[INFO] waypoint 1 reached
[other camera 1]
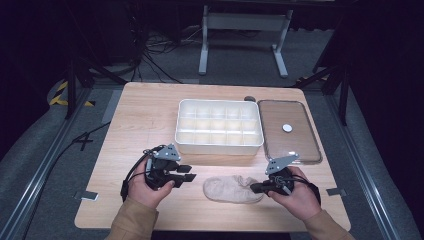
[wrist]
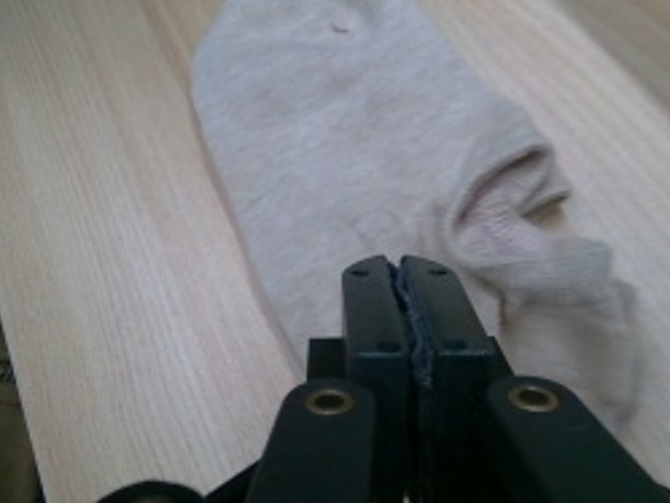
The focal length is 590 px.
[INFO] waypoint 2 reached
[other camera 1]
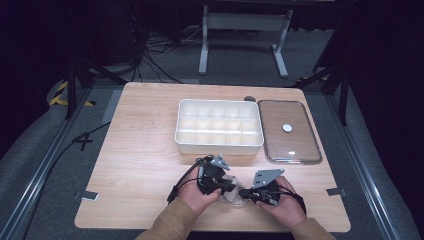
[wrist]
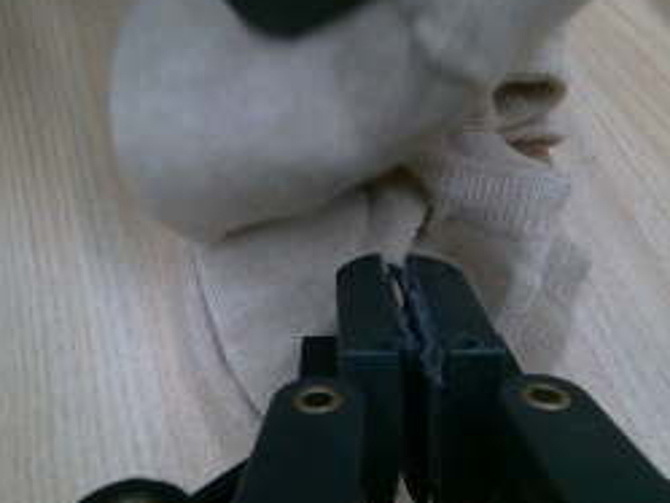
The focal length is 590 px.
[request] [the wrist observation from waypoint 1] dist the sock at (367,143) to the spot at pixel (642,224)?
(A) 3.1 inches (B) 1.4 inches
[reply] A
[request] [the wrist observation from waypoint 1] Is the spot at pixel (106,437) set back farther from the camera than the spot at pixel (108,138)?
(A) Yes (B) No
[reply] B
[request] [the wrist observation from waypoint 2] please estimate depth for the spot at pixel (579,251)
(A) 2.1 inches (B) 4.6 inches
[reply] B
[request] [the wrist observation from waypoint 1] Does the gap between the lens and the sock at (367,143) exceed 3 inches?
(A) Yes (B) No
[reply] A
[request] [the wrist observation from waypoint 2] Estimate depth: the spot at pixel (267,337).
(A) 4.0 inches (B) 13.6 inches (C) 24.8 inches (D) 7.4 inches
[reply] A
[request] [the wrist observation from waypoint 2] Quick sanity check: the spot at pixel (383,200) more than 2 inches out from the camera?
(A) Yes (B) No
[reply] A
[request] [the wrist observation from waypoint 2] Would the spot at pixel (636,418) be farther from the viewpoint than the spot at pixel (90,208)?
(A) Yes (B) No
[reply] B
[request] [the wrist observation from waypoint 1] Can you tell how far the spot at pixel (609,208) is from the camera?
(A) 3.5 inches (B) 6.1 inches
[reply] B
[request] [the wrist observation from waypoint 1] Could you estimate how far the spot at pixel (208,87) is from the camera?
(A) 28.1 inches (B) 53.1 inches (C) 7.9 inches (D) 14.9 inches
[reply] C
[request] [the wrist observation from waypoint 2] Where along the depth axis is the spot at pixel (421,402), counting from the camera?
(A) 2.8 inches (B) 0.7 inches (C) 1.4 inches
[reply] A
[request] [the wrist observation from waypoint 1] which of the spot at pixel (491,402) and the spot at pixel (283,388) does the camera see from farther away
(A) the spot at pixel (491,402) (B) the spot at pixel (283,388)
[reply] B
